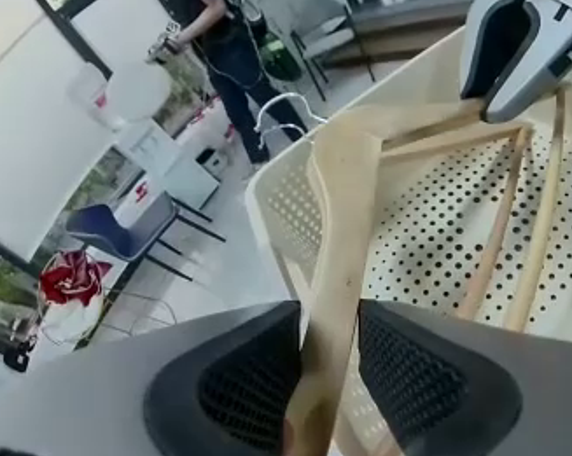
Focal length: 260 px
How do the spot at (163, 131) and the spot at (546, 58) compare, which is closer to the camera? the spot at (546, 58)
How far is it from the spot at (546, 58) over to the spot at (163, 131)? roughly 209 cm
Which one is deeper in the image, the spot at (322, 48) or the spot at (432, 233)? the spot at (322, 48)
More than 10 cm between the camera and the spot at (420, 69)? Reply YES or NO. YES
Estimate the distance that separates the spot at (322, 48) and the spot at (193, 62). roughly 140 cm
